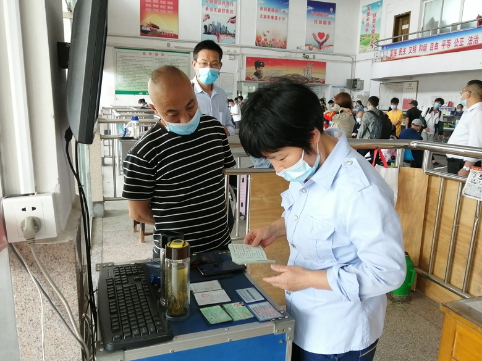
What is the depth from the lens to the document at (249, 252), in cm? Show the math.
Opposite edges: (233, 262), (274, 260)
Real size across the line of sight ≈ 11.8 cm
Apparent size = √((274 - 233)² + (262 - 260)²) = 41 px
Focal length ≈ 360 px
Distance from the camera = focal length × real size / apparent size = 360 × 11.8 / 41 = 103.6 cm
